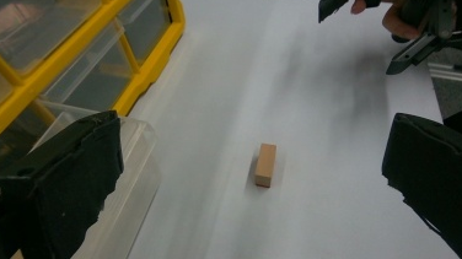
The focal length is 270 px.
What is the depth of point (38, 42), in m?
0.21
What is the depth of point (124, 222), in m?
0.21
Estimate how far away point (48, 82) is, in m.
0.21
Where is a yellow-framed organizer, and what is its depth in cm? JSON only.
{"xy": [28, 84], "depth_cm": 20.0}
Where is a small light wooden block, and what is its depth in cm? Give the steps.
Pixel: (264, 170)
Edge pixels: (261, 186), (269, 144)
Size in pixels = √((269 − 261)² + (186 − 144)²) = 43 px
Real size ≈ 4.1 cm
Distance = focal length × real size / size in pixels = 270 × 4.1 / 43 = 25.7 cm
